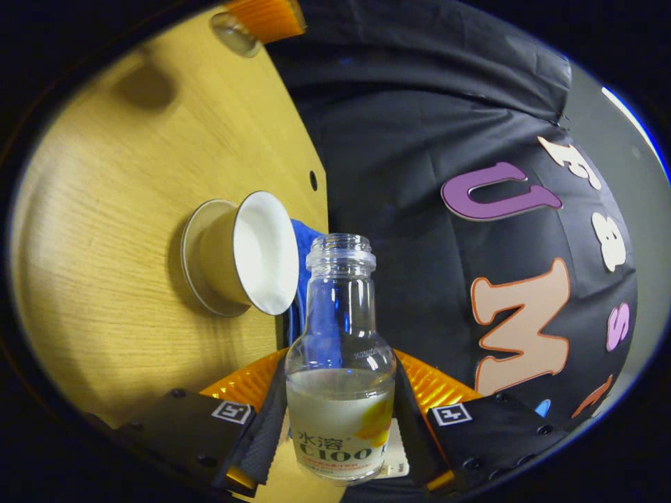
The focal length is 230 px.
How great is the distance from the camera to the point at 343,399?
82 millimetres

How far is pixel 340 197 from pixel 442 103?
1.580 feet

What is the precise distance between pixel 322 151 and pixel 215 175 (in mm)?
498

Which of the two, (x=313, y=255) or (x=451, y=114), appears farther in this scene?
(x=451, y=114)

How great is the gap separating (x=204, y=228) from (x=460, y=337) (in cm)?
50.0

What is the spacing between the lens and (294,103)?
1.888 feet

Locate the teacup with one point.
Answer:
[247,253]

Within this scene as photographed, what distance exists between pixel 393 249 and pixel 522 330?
0.397 metres

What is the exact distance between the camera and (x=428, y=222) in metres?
0.525

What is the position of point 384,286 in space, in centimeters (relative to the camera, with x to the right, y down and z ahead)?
(11.6, 9.2, 50.7)

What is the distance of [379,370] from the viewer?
9.4cm

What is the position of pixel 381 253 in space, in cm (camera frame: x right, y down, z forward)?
(11.4, 0.7, 54.3)

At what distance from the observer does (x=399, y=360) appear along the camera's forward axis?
0.377ft

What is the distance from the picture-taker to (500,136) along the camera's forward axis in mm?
528

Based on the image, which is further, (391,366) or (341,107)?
(341,107)

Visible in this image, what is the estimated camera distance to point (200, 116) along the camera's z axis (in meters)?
0.143

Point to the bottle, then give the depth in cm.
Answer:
(340, 392), 8.4 cm

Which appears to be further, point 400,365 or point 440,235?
point 440,235

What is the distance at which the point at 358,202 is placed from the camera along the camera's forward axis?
60.0cm
